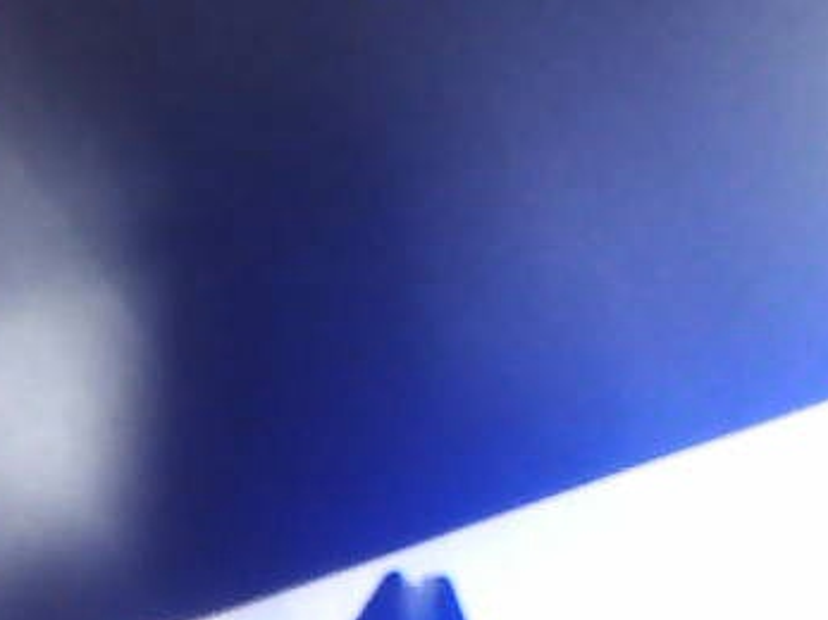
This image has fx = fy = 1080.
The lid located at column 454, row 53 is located 2 inches from the end effector's fingertips.
